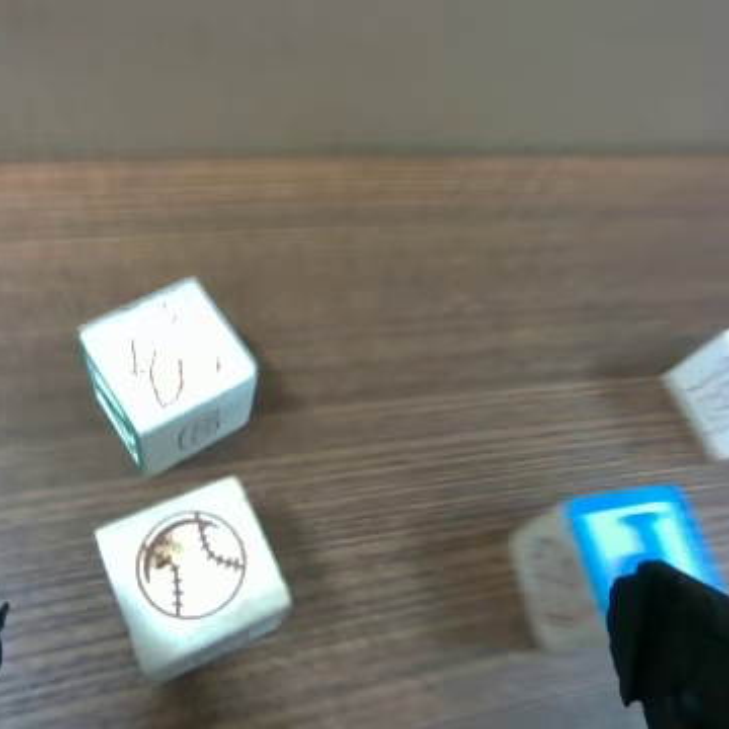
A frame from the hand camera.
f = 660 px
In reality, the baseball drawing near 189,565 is 0.8 in wide.
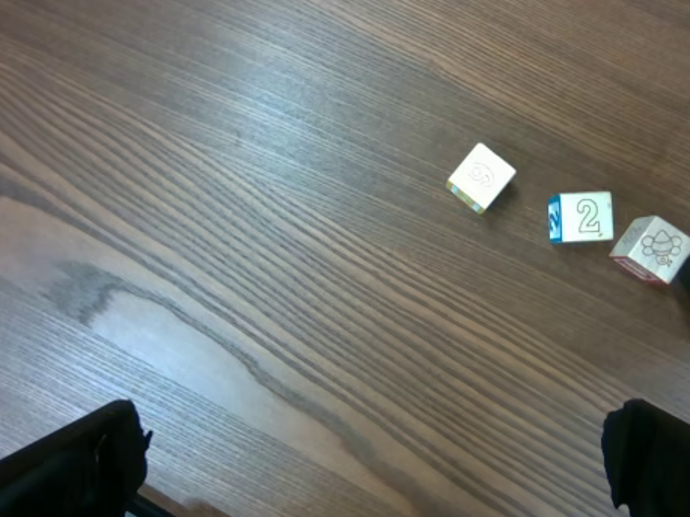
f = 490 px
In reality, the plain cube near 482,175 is 1.1 in wide.
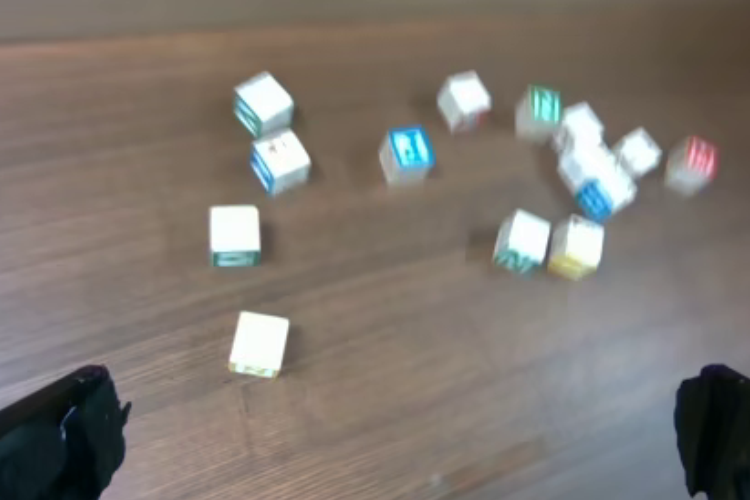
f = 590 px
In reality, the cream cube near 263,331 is 1.2 in wide.
